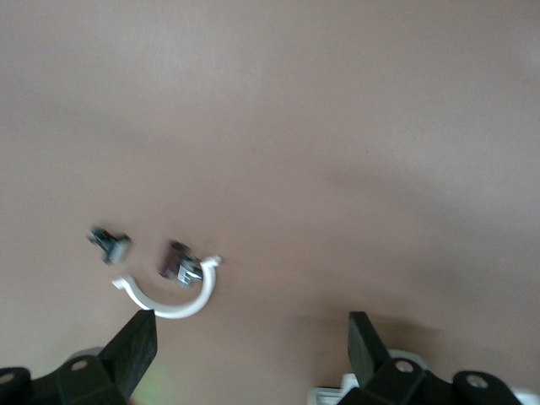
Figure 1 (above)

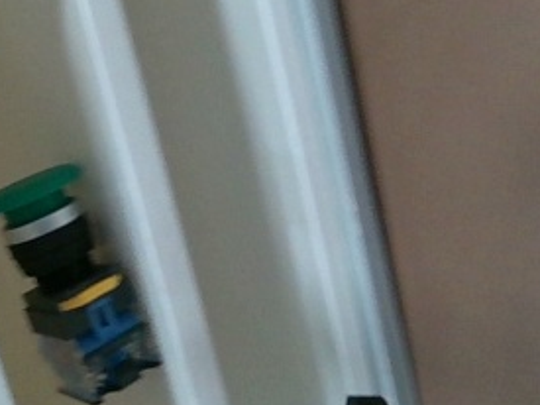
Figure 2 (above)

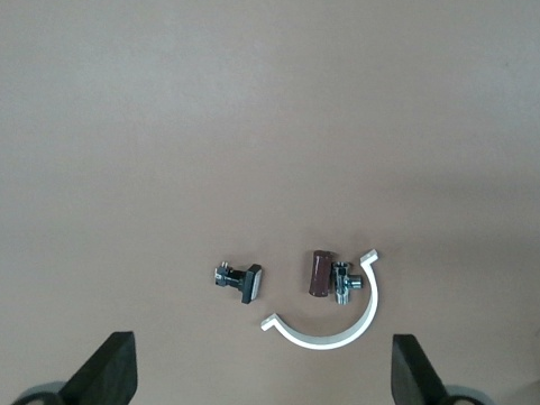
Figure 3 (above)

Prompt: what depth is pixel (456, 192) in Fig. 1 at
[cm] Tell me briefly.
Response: About 52.0cm from the camera.

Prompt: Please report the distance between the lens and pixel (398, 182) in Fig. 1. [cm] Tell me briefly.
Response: Somewhere near 52.2cm.

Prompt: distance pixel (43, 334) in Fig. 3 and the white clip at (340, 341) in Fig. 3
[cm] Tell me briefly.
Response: Roughly 46.4cm in a straight line.

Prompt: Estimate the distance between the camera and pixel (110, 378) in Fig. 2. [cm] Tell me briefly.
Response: Estimated at 25.9cm.

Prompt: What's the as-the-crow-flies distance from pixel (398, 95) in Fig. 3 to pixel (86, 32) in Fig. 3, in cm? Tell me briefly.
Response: Around 43.6cm.

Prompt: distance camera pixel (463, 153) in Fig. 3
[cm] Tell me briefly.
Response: 58.1cm, roughly.

